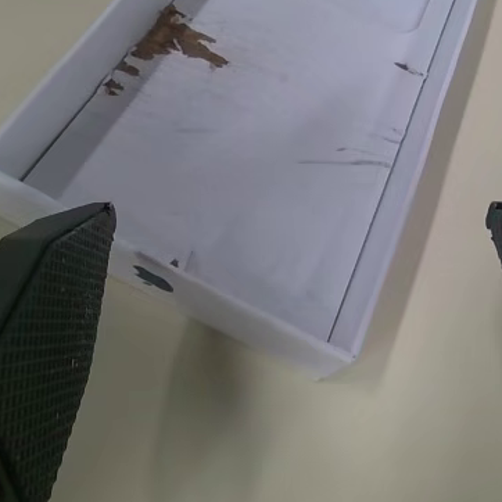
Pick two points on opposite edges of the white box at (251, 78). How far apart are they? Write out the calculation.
Physical size ≈ 10.2 cm
Endpoints: (109, 9), (423, 163)
Size in pixels = √((423 - 109)² + (163 - 9)²) = 350 px
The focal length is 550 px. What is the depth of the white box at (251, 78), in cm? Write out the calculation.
Distance = focal length × physical size / size in pixels = 550 × 10.2 / 350 = 16.0 cm
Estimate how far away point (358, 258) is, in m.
0.15
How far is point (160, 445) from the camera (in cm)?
12.0
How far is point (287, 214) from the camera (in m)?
0.16
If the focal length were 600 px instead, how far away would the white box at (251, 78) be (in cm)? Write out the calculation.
Distance = focal length × physical size / size in pixels = 600 × 10.2 / 350 = 17.5 cm
